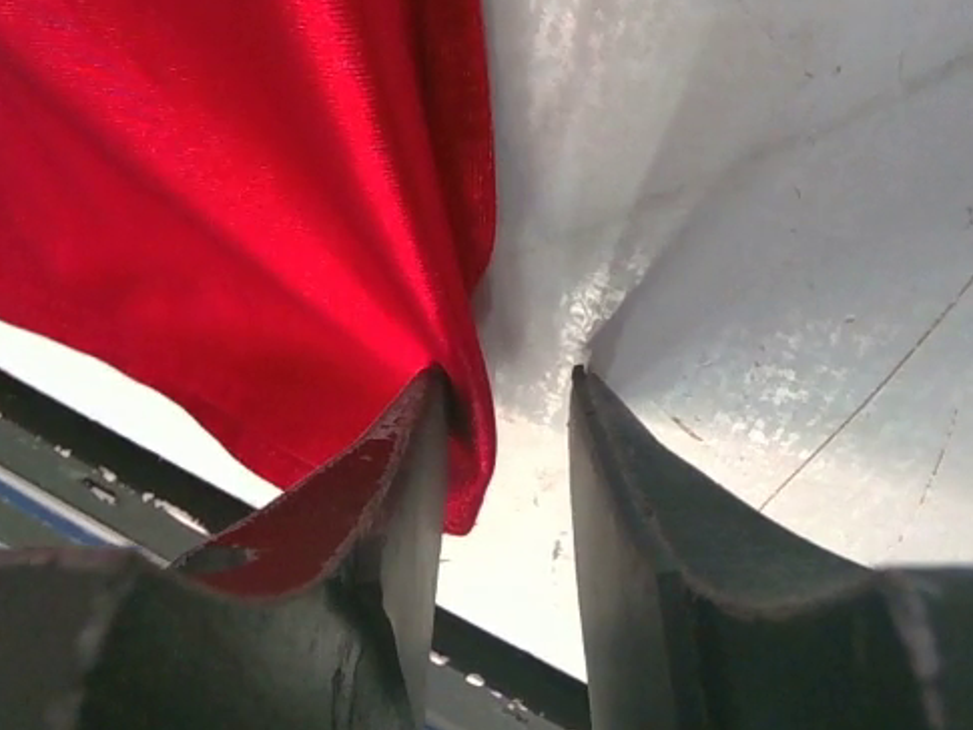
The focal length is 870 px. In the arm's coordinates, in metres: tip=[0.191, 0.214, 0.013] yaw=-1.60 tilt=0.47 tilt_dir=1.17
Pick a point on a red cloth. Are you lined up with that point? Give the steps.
Red cloth: at (77, 73)
Where the gripper would land: (524, 363)
Gap right in the picture ≈ -0.079 m
Gap up in the picture ≈ 0.043 m
Picture right, in the arm's axes = (cos(yaw), sin(yaw)) = (cos(-1.60), sin(-1.60)) = (-0.029, -1.000)
Picture up, in the arm's axes = (-sin(yaw), cos(yaw)) = (1.000, -0.029)
Move = gap right × picture right + gap up × picture up = -0.079 × (-0.029, -1.000) + 0.043 × (1.000, -0.029) = (0.045, 0.078) m
Goal = tip + move = (0.191, 0.214) + (0.045, 0.078) = (0.236, 0.292) m
Length of the move = √(0.045² + 0.078²) = 0.090 m
Lined up (within 0.02 m)? 0.090 ≥ 0.02, so no
